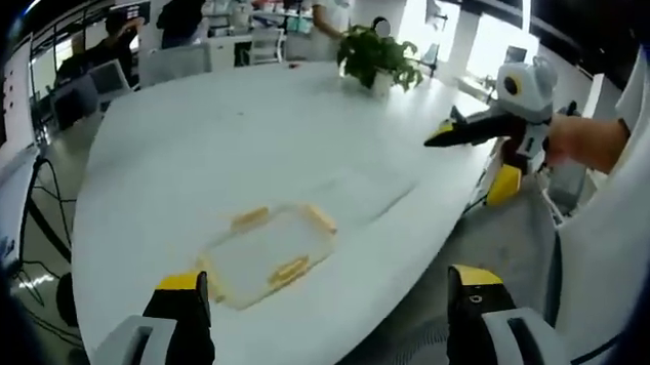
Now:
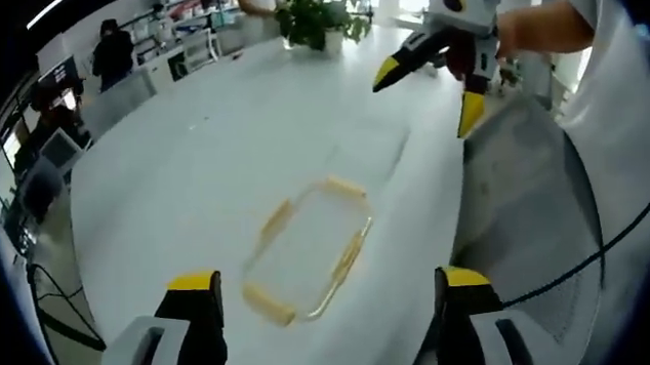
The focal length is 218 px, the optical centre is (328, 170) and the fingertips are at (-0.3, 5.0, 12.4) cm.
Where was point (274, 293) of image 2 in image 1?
[219, 274]
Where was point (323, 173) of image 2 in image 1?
[306, 198]
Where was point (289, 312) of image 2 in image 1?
[221, 294]
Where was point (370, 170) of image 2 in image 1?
[352, 212]
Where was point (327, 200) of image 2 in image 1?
[298, 223]
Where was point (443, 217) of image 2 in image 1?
[394, 282]
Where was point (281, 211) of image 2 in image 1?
[257, 214]
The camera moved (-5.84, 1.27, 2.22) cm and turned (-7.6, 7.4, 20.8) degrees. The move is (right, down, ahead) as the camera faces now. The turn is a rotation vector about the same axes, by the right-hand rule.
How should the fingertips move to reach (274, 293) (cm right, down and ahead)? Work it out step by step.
In image 1: (219, 274)
Lens distortion: too large to triangulate
Depth: about 21.1 cm
Right of the camera: about -6.1 cm
Down from the camera: about 13.7 cm
Offset = (right, down, depth) - fingertips = (-6.1, 13.7, 21.1) - (-0.3, 5.0, 12.4) = (-5.8, 8.7, 8.7) cm
Between the fingers? no
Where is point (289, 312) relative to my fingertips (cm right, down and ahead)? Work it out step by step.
In image 1: (221, 294)
Lens distortion: too large to triangulate
Depth: about 19.6 cm
Right of the camera: about -4.2 cm
Down from the camera: about 15.2 cm
Offset = (right, down, depth) - fingertips = (-4.2, 15.2, 19.6) - (-0.3, 5.0, 12.4) = (-3.9, 10.2, 7.2) cm
Between the fingers? no
